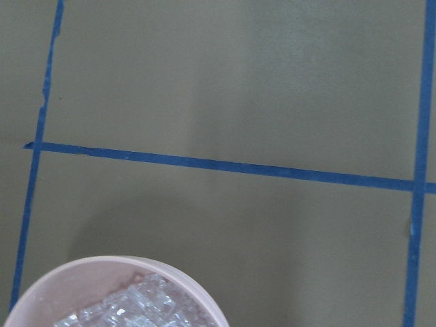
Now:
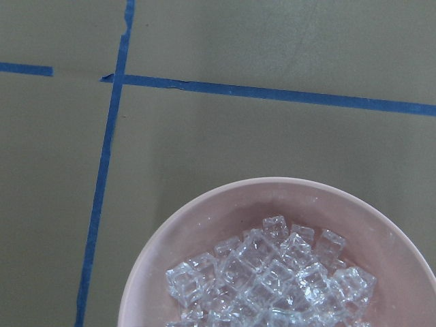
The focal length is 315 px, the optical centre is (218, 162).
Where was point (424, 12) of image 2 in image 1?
[296, 82]
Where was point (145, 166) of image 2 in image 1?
[58, 223]
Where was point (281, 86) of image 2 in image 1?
[170, 152]
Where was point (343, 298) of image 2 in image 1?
out of view
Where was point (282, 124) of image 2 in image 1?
[171, 186]
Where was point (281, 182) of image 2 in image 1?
[114, 262]
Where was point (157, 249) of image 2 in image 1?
[27, 312]
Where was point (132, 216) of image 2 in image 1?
[47, 267]
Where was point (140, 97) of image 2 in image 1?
[54, 162]
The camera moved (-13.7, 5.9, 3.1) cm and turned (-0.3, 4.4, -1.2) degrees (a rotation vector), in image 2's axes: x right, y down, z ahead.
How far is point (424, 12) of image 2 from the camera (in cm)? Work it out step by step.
Same point in image 1: (296, 82)
Lens distortion: small
Without the rotation = (296, 82) rotated by (0.3, -4.4, 1.2) degrees = (272, 83)
Parallax in x = 272 - 424 = -152 px
Pixels from centre = 272 - 218 = 54 px
Depth = (focal length * move right - pixels from centre * move ahead) / parallax = (315 * (-13.7) - 54 * 3.1) / (-152) = (-4315.5 - 167.4) / (-152) = -4482.9 / (-152) = 29.5 cm
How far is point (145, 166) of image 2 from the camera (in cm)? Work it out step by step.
Same point in image 1: (58, 223)
Lens distortion: small
Without the rotation = (58, 223) rotated by (0.3, -4.4, 1.2) degrees = (25, 220)
Parallax in x = 25 - 145 = -120 px
Pixels from centre = 25 - 218 = -193 px
Depth = (focal length * move right - pixels from centre * move ahead) / parallax = (315 * (-13.7) - (-193) * 3.1) / (-120) = (-4315.5 - (-598.3)) / (-120) = -3717.2 / (-120) = 31.0 cm
